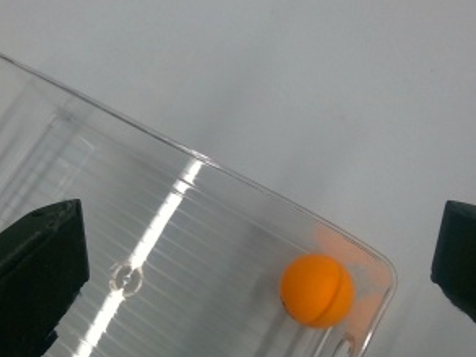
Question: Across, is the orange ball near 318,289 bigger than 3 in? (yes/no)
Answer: No.

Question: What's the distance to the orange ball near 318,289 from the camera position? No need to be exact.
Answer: 18 cm.

